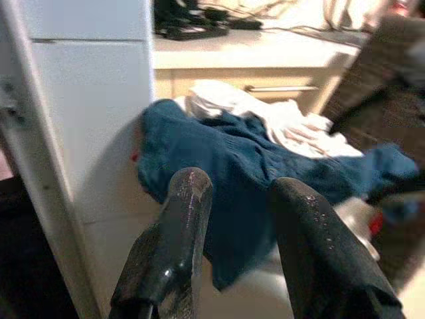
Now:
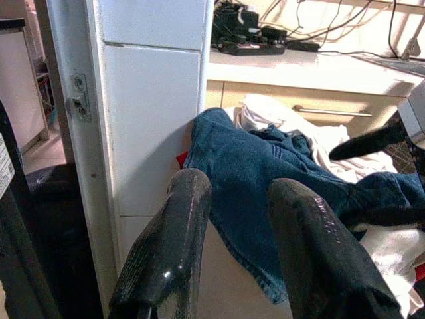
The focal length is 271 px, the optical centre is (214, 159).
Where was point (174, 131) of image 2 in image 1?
[126, 128]
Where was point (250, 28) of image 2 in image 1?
[191, 11]
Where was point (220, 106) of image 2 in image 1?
[171, 95]
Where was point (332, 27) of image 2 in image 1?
[270, 4]
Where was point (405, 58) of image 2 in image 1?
[339, 29]
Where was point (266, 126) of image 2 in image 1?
[219, 112]
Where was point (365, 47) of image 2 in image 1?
[303, 21]
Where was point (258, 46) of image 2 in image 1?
[202, 29]
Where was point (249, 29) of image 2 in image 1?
[190, 11]
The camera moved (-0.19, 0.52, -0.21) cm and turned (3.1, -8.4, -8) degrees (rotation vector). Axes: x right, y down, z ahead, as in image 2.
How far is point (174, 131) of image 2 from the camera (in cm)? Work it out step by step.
Same point in image 1: (126, 128)
Lens distortion: small
Corrected for the turn = (126, 128) rotated by (-3.1, 8.4, 8) degrees = (172, 135)
Disparity in y = 135 − 131 = 4 px, too small to triangulate
Estimated depth ≈ 38.9 cm
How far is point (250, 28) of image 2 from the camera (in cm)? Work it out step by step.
Same point in image 1: (191, 11)
Lens distortion: small
Corrected for the turn = (191, 11) rotated by (-3.1, 8.4, 8) degrees = (250, 30)
Disparity in y = 30 − 28 = 2 px, too small to triangulate
Estimated depth ≈ 82.3 cm
